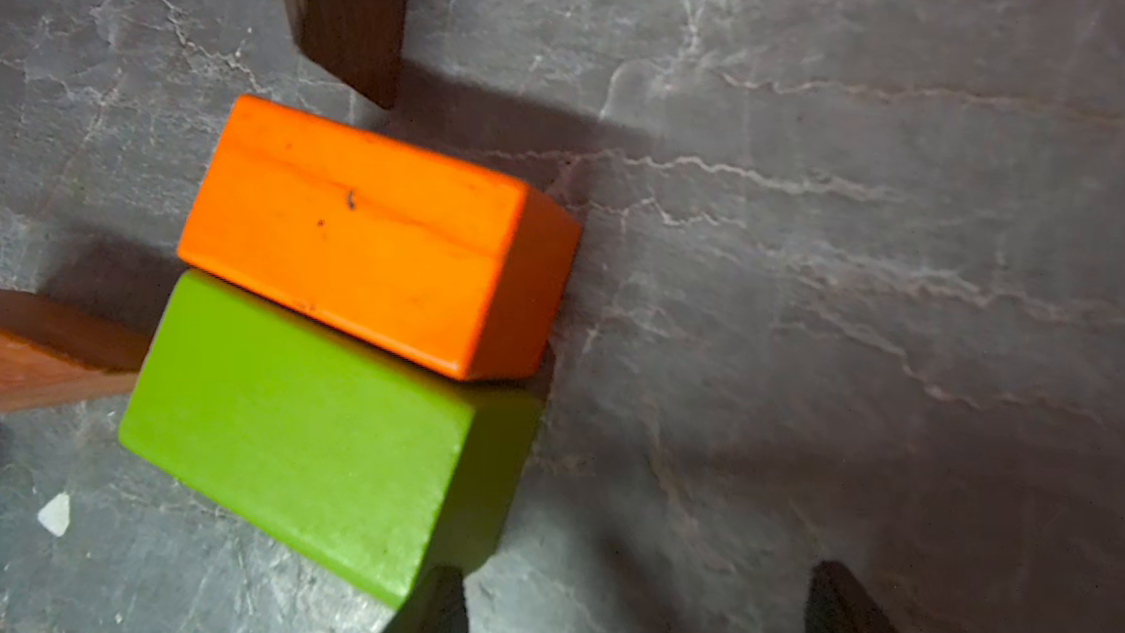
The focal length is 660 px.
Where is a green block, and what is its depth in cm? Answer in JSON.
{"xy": [368, 458], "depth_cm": 9.9}
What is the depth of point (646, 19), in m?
0.134
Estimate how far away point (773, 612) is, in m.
0.109
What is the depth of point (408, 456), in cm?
9.8
